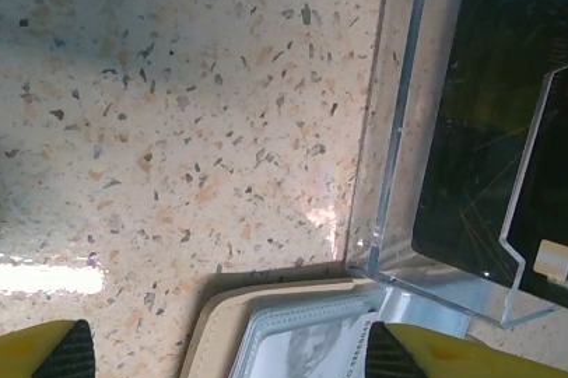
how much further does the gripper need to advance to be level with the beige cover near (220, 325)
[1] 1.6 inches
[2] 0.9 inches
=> [1]
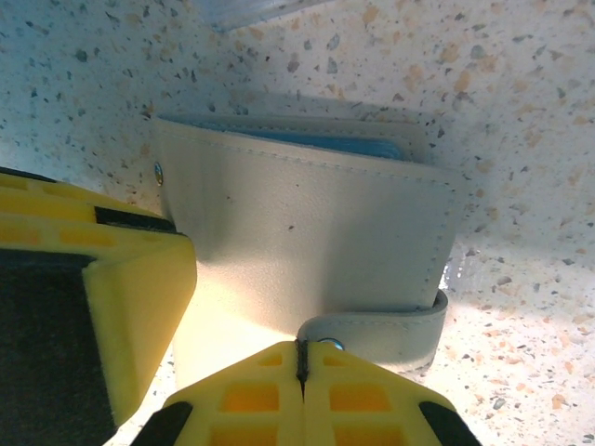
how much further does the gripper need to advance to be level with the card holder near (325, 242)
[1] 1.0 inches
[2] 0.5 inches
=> [2]
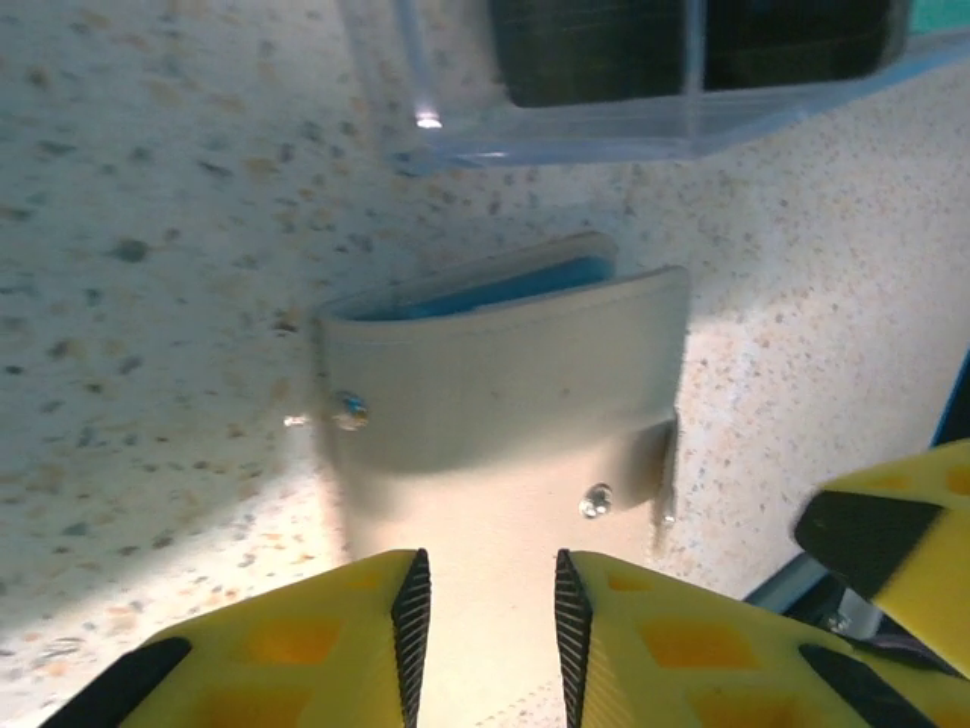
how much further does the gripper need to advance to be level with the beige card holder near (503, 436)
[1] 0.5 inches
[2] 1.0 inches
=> [2]
